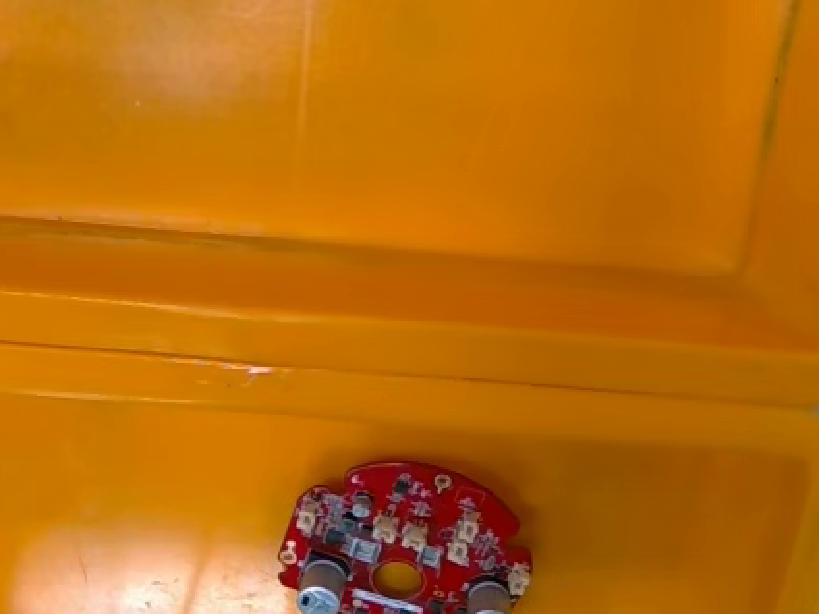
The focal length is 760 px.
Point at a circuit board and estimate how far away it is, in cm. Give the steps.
Pixel: (439, 537)
Endpoints: (293, 518), (520, 594)
Size in the image = √((520 − 293)² + (594 − 518)²) = 239 px
Actual size ≈ 8.9 cm
Depth = focal length × actual size / size in the image = 760 × 8.9 / 239 = 28.3 cm
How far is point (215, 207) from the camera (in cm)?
25.5
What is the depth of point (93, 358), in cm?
20.3
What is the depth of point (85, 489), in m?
0.29
